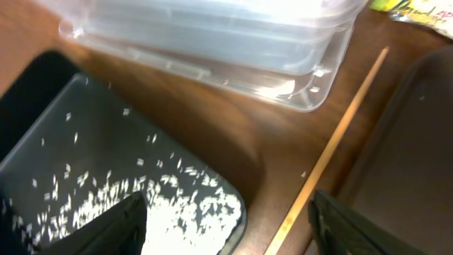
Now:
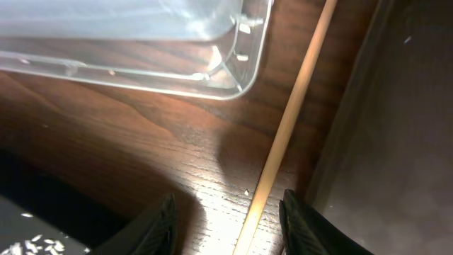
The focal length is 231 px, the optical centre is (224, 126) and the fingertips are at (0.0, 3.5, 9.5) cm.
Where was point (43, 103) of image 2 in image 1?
[172, 92]
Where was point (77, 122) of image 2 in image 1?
[192, 109]
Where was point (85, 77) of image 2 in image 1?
[207, 82]
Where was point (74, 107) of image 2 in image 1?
[193, 99]
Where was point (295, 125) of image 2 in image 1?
[343, 136]
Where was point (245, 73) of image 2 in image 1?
[315, 99]
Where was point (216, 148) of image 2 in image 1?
[286, 142]
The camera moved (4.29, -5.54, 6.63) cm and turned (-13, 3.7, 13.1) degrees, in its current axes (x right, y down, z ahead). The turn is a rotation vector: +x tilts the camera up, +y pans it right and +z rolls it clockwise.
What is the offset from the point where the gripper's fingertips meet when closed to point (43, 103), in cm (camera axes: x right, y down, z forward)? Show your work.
Same point in image 1: (172, 92)
Lens distortion: small
Corrected for the turn = (172, 92) rotated by (13, -3.7, -13.1) degrees = (140, 51)
Disparity in x = 140 − 43 = 97 px
Pixels from centre = 140 − 224 = -84 px
Depth = (focal length × move right − pixels from centre × move ahead) ÷ disparity = (231 × 4.29 − (-84) × 6.63) ÷ 97 = (990.99 − (-556.92)) ÷ 97 = 1547.91 ÷ 97 = 16.0 cm
Right of the camera ≈ -12.7 cm
Down from the camera ≈ -1.7 cm
Offset = (right, down, depth) − fingertips = (-12.7, -1.7, 16.0) − (0.0, 3.5, 9.5) = (-12.7, -5.2, 6.5) cm
Between the fingers? no
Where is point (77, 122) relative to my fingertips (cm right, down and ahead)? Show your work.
Same point in image 1: (192, 109)
Lens distortion: small
Corrected for the turn = (192, 109) rotated by (13, -3.7, -13.1) degrees = (166, 64)
Disparity in x = 166 − 77 = 89 px
Pixels from centre = 166 − 224 = -58 px
Depth = (focal length × move right − pixels from centre × move ahead) ÷ disparity = (231 × 4.29 − (-58) × 6.63) ÷ 89 = (990.99 − (-384.54)) ÷ 89 = 1375.53 ÷ 89 = 15.5 cm
Right of the camera = (x − centre x) × depth ÷ focal length = (77 − 224) × 15.5 ÷ 231 = -9.9 cm
Down from the camera = (y − centre y) × depth ÷ focal length = (122 − 126) × 15.5 ÷ 231 = -0.3 cm
Offset = (right, down, depth) − fingertips = (-9.9, -0.3, 15.5) − (0.0, 3.5, 9.5) = (-9.9, -3.8, 6.0) cm
Between the fingers? no
